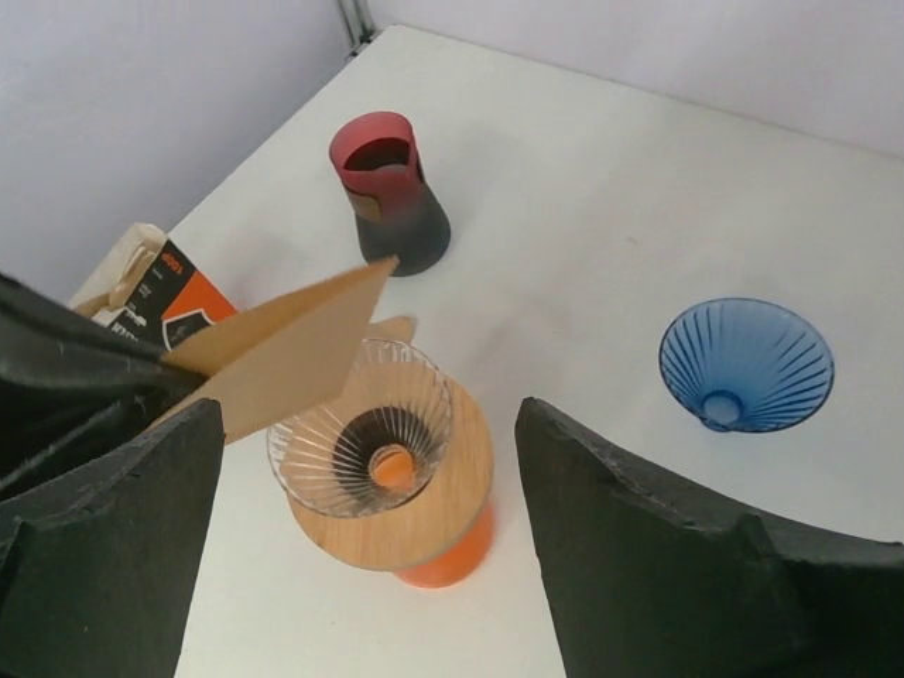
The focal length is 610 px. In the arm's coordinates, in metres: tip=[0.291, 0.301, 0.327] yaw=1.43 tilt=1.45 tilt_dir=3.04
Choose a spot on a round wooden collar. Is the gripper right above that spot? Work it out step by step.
Round wooden collar: at (394, 540)
Going straight down, the gripper lands at: (510, 600)
Offset right in the image ~ -0.043 m
Offset up in the image ~ 0.012 m
Image right, in the arm's axes = (cos(yaw), sin(yaw)) = (cos(1.43), sin(1.43)) = (0.140, 0.990)
Image up, in the arm's axes = (-sin(yaw), cos(yaw)) = (-0.990, 0.140)
Move = offset right * image right + offset up * image up = -0.043 * (0.140, 0.990) + 0.012 * (-0.990, 0.140) = (-0.018, -0.041) m
New position = tip + move = (0.291, 0.301) + (-0.018, -0.041) = (0.273, 0.260) m
Length of the move = sqrt((-0.018)**2 + (-0.041)**2) = 0.045 m
Lined up (within 0.02 m)? 0.045 >= 0.02, so no
